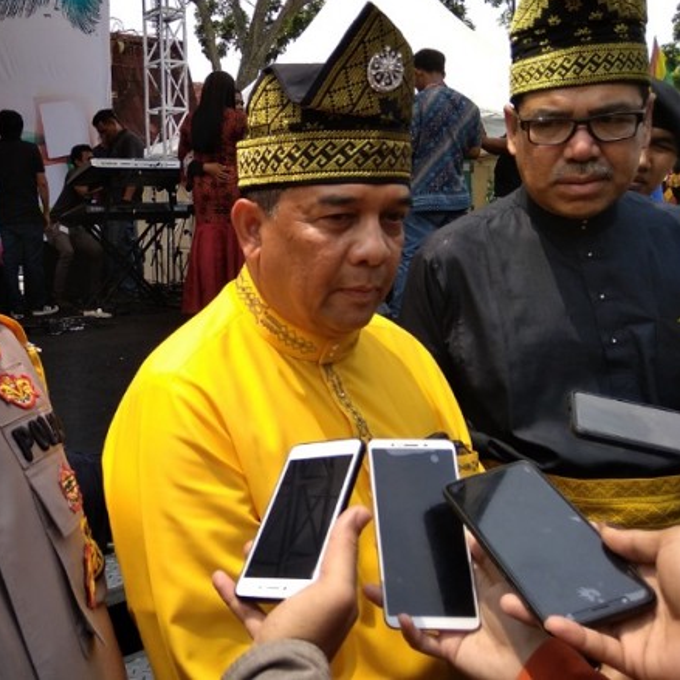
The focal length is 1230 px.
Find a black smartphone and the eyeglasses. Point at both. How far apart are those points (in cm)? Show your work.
Black smartphone: at (547, 547), depth ~ 95.7 cm
Eyeglasses: at (592, 123), depth ~ 119.0 cm
Gap across the image ~ 37.7 cm
Depth gap = 119.0 - 95.7 = 23.3 cm
Total distance = sqrt(gap across the image**2 + depth gap**2) = sqrt(37.7**2 + 23.3**2) = 44.3 cm
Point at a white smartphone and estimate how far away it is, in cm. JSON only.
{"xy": [420, 536], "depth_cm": 96.2}
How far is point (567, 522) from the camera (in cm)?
97.5
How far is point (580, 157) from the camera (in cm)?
119.0
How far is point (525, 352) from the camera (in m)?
1.195
